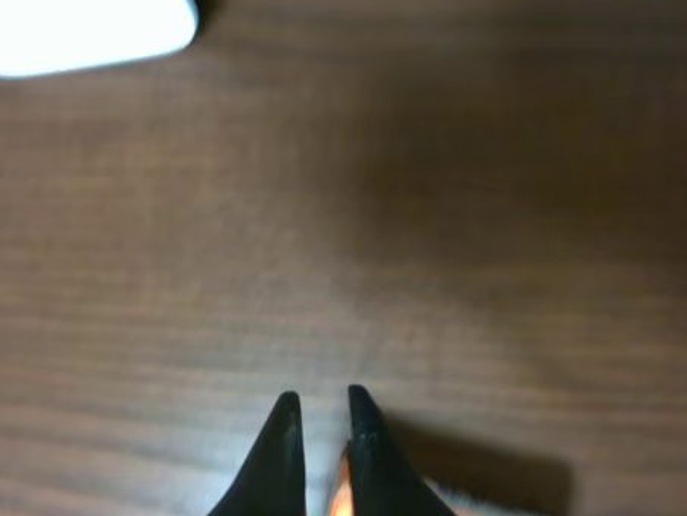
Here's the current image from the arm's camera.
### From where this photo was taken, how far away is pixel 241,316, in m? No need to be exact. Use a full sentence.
From the lens, pixel 241,316 is about 0.17 m away.

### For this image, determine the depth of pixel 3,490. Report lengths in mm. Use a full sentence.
The depth of pixel 3,490 is 175 mm.

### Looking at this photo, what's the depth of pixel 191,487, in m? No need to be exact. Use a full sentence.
Looking through the camera, pixel 191,487 is about 0.17 m away.

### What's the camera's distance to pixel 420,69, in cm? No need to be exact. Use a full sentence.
From where the picture was taken, pixel 420,69 is about 17 cm away.

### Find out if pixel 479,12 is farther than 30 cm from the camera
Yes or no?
no

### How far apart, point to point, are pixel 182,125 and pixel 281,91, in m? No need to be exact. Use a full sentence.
The straight-line distance between pixel 182,125 and pixel 281,91 is 0.04 m.

